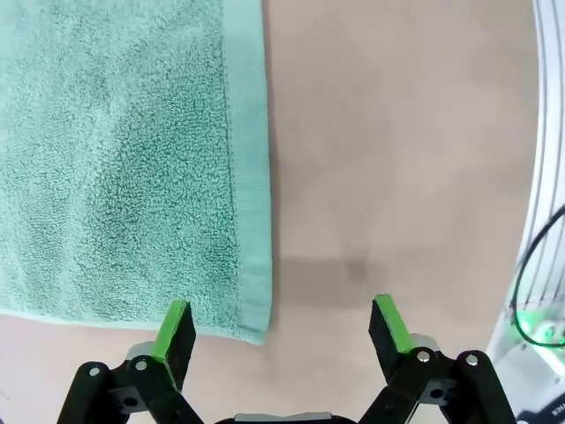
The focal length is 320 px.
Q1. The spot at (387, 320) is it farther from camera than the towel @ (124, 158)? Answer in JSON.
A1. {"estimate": false}

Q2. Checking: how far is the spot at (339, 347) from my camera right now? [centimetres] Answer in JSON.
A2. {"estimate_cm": 17.3}

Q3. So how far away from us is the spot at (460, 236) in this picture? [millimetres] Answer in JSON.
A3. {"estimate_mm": 148}

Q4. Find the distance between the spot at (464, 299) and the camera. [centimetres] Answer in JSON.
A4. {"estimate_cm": 16.1}

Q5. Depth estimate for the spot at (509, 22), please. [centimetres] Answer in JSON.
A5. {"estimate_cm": 10.9}

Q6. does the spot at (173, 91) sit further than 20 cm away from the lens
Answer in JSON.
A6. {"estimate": false}

